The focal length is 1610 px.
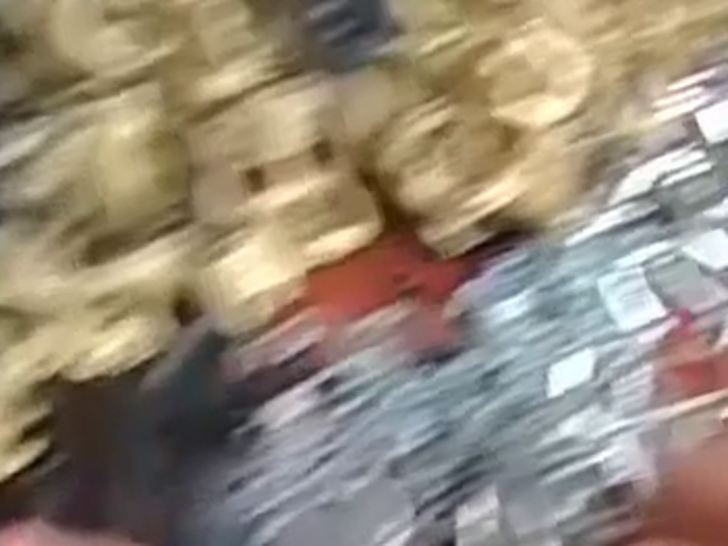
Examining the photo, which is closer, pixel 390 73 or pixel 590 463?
pixel 590 463

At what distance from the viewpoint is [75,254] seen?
37.7cm

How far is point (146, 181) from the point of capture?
373 millimetres

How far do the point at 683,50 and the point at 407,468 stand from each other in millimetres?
127

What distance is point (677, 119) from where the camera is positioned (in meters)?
0.404

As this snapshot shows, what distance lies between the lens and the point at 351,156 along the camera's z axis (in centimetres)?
40.1

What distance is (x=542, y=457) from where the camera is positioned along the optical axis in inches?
14.35

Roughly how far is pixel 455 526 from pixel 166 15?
0.138 meters

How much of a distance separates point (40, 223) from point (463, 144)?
4.10 inches

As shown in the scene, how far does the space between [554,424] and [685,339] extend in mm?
42

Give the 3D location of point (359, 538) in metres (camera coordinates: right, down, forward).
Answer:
(-0.001, 0.059, 0.363)

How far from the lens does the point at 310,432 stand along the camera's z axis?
1.226 ft

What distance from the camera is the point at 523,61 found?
39.2 centimetres

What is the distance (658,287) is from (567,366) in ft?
0.109

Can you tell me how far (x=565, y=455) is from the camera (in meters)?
0.364

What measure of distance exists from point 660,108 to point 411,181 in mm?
67

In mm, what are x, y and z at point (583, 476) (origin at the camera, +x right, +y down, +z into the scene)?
(49, 46, 362)

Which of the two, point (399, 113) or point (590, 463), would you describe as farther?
point (399, 113)

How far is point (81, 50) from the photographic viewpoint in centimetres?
38.1

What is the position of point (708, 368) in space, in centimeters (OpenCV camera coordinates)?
(8.2, 2.3, 38.0)
